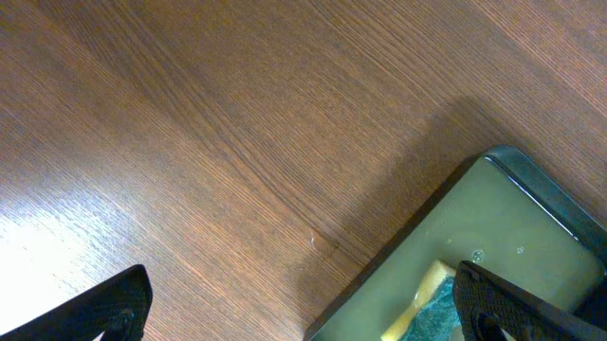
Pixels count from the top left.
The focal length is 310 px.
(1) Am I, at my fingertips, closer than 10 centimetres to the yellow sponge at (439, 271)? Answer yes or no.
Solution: No.
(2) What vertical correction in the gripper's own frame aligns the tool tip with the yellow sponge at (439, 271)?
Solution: 14.2 centimetres down.
